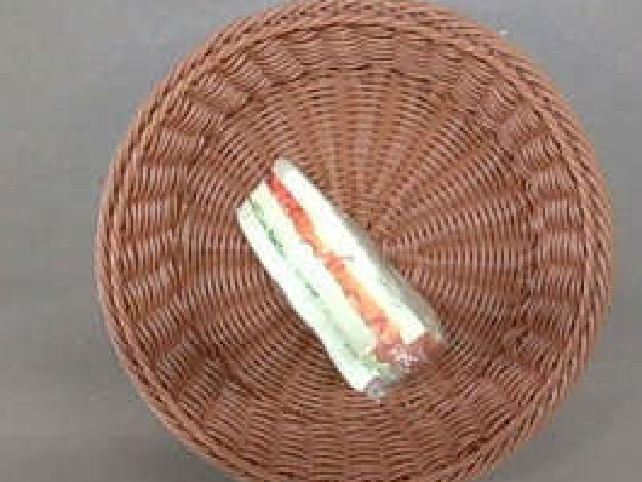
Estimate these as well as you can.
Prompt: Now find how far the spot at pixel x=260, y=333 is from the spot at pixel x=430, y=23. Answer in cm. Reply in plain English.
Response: approx 21.1 centimeters

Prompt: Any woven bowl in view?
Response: yep

